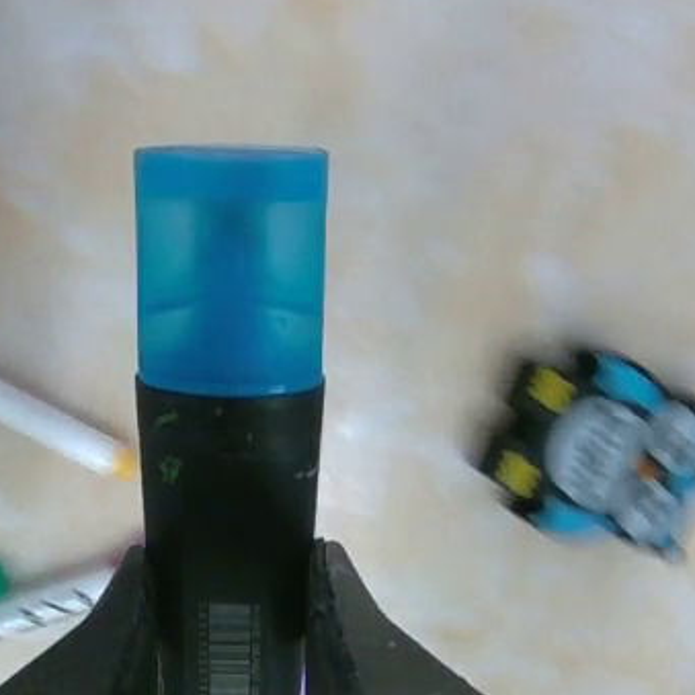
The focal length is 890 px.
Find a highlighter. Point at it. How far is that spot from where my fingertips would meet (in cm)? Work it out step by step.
Where the fingertips would meet: at (242, 564), depth ≈ 14.9 cm
Highlighter: at (230, 201), depth ≈ 11.0 cm
Ahead = object depth - fingertip depth = 11.0 - 14.9 = -3.9 cm
Right of the fingertips ≈ -0.1 cm
Down from the fingertips ≈ -5.0 cm
Straight-line distance = √(ahead² + right² + down²) = √((-3.9)² + (-0.1)² + (-5.0)²) = 6.3 cm
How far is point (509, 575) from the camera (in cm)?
28.7
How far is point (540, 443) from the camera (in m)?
0.26
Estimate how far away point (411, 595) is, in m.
0.28
